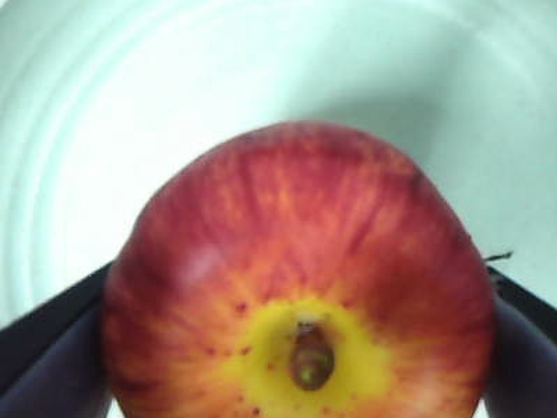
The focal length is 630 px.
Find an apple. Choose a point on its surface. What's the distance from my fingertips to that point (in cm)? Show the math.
Where the fingertips would meet: pixel (300, 273), depth ≈ 13.4 cm
Apple: pixel (298, 287), depth ≈ 9.1 cm
Ahead = object depth - fingertip depth = 9.1 - 13.4 = -4.3 cm
Right of the fingertips ≈ 0.0 cm
Down from the fingertips ≈ -0.6 cm
Straight-line distance = √(ahead² + right² + down²) = √((-4.3)² + 0.0² + (-0.6)²) = 4.3 cm
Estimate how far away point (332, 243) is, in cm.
9.2
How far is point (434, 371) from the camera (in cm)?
9.5
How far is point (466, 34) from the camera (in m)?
0.166
